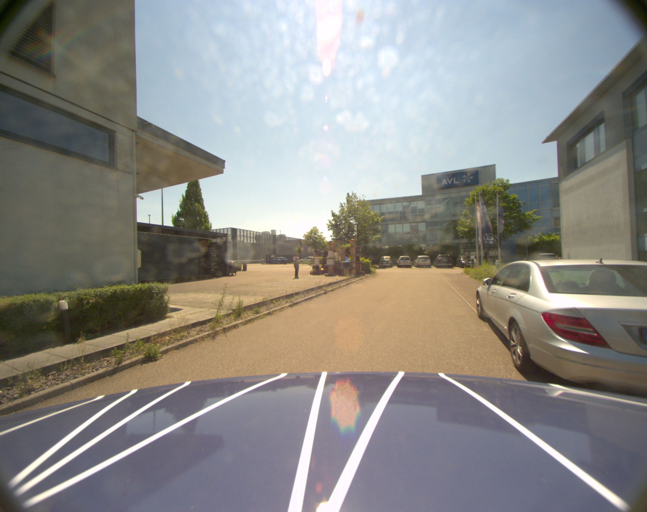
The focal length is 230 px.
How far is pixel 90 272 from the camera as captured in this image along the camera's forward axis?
5069mm

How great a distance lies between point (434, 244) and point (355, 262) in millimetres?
24131

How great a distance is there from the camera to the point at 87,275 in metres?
5.02

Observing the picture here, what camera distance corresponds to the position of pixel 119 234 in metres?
5.56

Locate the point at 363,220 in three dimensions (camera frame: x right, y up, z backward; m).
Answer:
(4.96, 4.87, -28.84)

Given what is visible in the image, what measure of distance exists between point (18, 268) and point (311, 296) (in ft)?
24.6

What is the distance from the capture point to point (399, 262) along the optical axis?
2859 cm

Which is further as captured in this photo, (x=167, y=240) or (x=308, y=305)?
(x=167, y=240)

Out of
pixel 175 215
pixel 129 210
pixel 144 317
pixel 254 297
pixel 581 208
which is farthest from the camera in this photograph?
pixel 175 215

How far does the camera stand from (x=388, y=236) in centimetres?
3883

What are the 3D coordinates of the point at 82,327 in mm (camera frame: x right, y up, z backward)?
(-4502, -1273, -4220)

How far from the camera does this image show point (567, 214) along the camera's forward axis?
45.2 feet

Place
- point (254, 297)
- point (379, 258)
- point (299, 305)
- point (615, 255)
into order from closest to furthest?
point (299, 305)
point (254, 297)
point (615, 255)
point (379, 258)

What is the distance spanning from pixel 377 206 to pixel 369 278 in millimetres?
24947

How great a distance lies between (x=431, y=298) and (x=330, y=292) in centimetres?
444

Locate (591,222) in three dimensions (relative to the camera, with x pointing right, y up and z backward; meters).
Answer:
(13.75, 1.82, -11.70)

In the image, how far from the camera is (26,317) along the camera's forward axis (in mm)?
3471

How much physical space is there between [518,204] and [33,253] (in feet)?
117

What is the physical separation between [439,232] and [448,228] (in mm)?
1419

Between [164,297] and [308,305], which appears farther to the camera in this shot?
[308,305]

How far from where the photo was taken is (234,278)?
17779mm

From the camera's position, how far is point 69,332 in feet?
13.4

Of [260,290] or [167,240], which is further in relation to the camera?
[167,240]
